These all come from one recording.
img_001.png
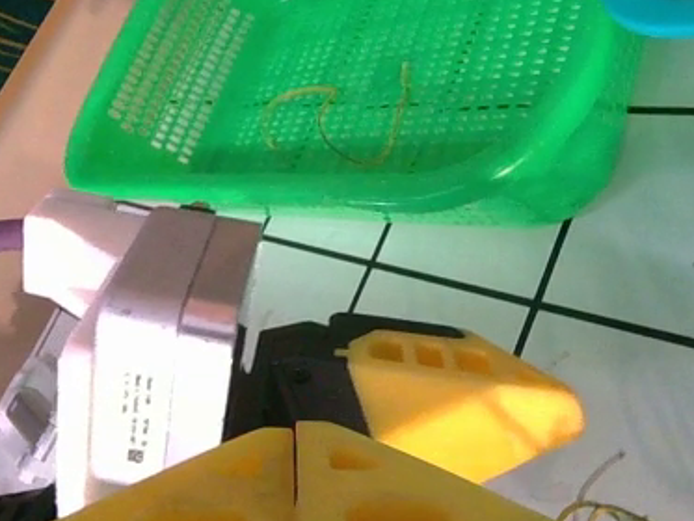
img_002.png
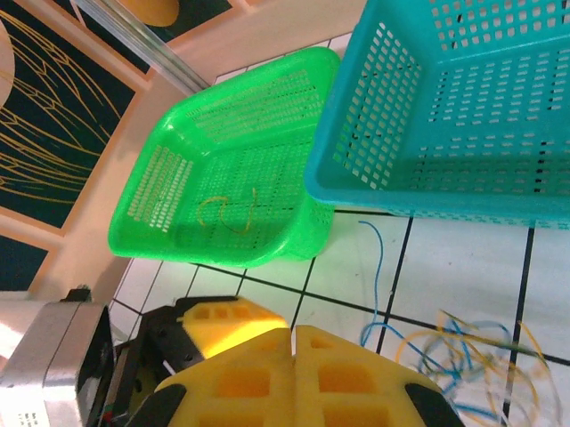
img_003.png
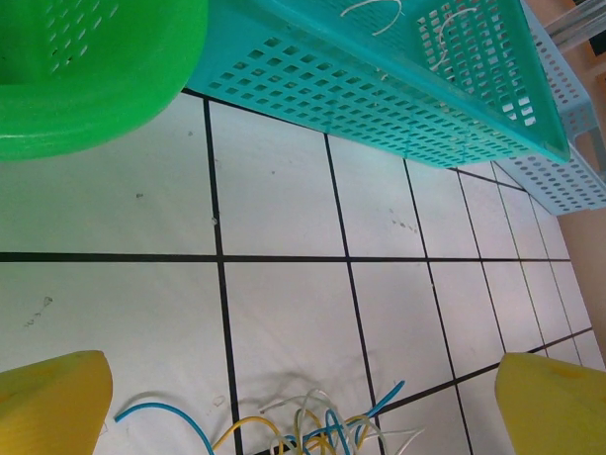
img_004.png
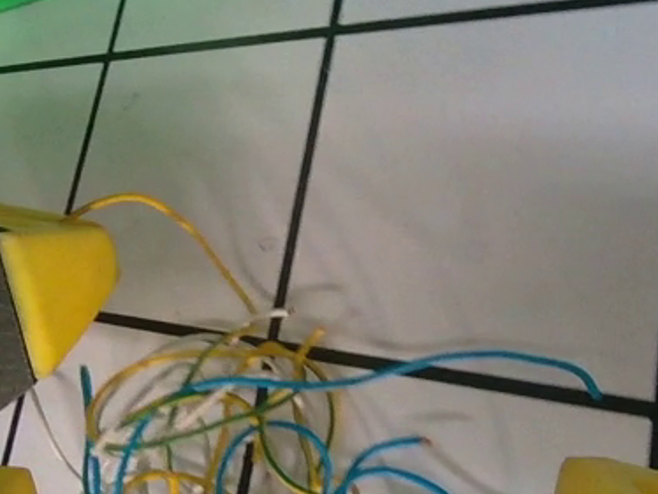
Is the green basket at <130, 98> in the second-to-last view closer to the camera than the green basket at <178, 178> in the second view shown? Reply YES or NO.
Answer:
YES.
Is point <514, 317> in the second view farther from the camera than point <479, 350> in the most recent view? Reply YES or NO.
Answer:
YES.
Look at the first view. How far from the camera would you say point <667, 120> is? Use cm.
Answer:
33.0
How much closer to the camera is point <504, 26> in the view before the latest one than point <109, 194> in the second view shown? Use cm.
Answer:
31.1
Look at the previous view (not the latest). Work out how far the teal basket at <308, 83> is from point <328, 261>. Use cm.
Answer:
11.3
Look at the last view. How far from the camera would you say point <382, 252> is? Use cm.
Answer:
19.2
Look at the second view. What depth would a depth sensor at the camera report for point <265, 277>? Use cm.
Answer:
43.0
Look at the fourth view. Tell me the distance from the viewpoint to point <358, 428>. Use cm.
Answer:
18.2
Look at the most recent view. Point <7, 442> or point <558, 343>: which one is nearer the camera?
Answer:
point <558, 343>
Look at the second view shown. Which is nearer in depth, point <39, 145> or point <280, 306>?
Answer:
point <280, 306>
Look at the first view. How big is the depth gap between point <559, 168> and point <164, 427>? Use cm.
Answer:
16.2
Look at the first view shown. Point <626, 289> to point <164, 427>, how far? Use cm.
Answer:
23.5
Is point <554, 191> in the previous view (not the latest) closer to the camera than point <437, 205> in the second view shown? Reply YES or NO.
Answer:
NO.
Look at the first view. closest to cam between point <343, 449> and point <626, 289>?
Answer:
point <343, 449>
